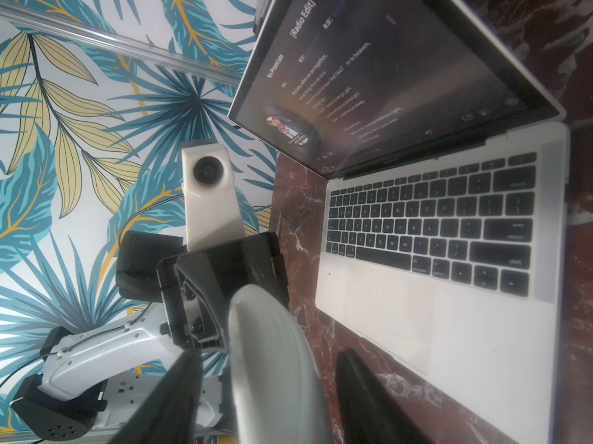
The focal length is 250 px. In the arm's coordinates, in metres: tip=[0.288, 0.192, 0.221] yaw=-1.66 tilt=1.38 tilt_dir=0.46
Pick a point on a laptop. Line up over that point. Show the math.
Laptop: pixel (382, 90)
Spot straight below the gripper: (577, 369)
Offset right in the picture ≈ 0.008 m (measured in the arm's xy plane; from this camera angle, the point appears left of the landing spot)
Offset up in the picture ≈ 0.198 m
Picture right, in the arm's axes = (cos(yaw), sin(yaw)) = (cos(-1.66), sin(-1.66)) = (-0.089, -0.996)
Picture up, in the arm's axes = (-sin(yaw), cos(yaw)) = (0.996, -0.089)
Move = offset right × picture right + offset up × picture up = 0.008 × (-0.089, -0.996) + 0.198 × (0.996, -0.089) = (0.196, -0.026) m
Target = tip + move = (0.288, 0.192) + (0.196, -0.026) = (0.484, 0.166) m
Length of the move = √(0.196² + (-0.026)²) = 0.198 m
Already lined up (within 0.02 m)? 0.198 ≥ 0.02, so no
